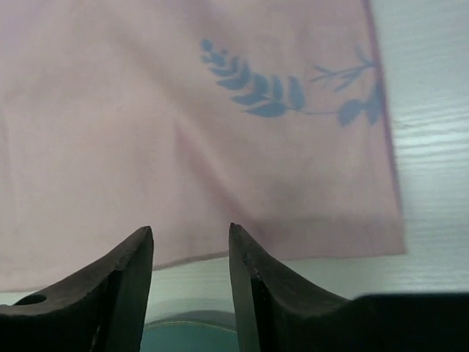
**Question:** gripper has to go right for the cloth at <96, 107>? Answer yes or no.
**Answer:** no

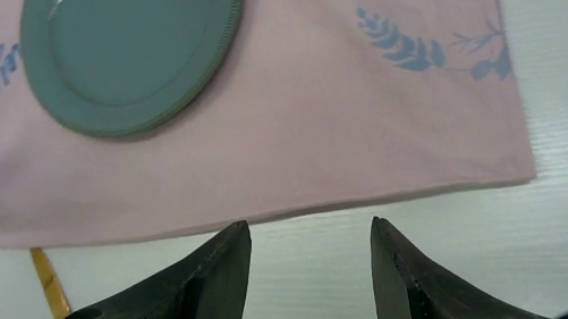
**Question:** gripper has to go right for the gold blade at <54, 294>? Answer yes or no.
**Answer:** no

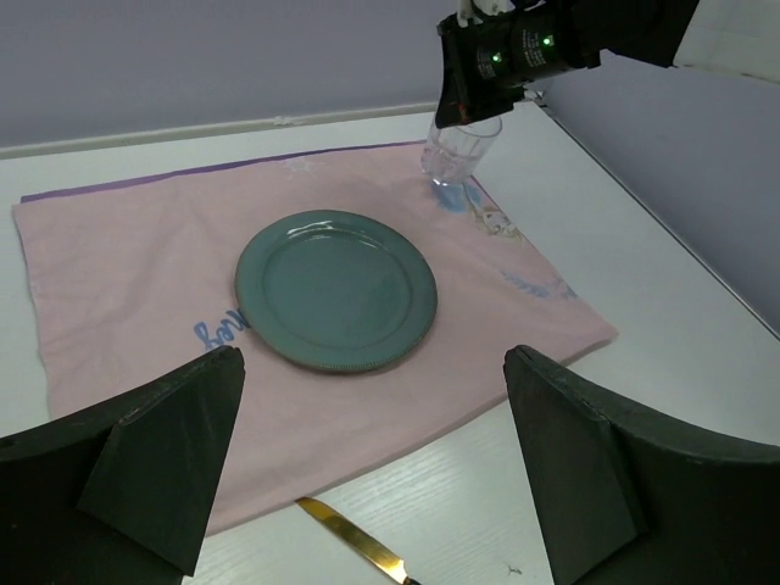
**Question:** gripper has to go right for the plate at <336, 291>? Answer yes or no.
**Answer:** no

